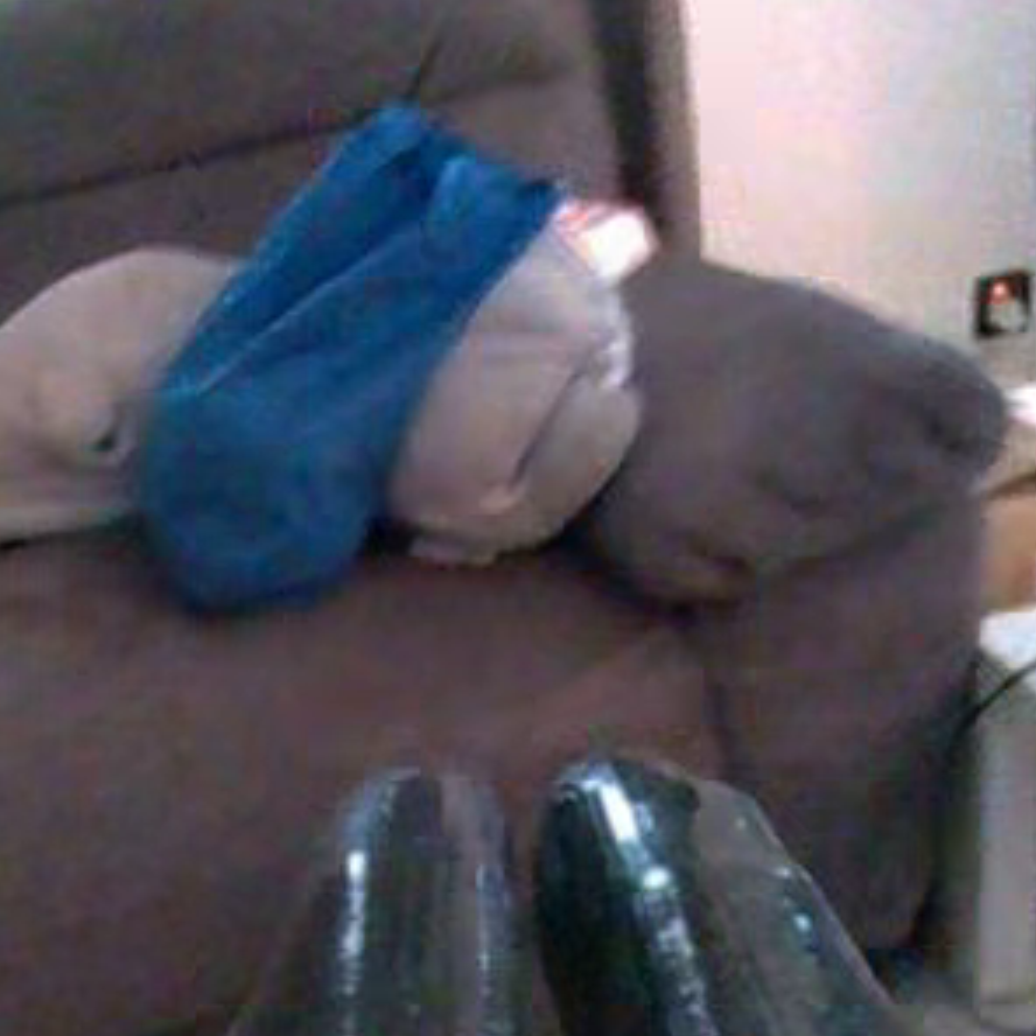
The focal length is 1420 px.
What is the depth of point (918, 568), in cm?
97.8
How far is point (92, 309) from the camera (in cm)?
115.9
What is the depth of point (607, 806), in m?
0.09
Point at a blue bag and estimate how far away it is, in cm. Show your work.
Location: (292, 393)
Edge pixels: (185, 599), (449, 133)
Size in the image = √((449 − 185)² + (599 − 133)²) = 536 px
Real size ≈ 38.4 cm
Distance = focal length × real size / size in the image = 1420 × 38.4 / 536 = 101.7 cm
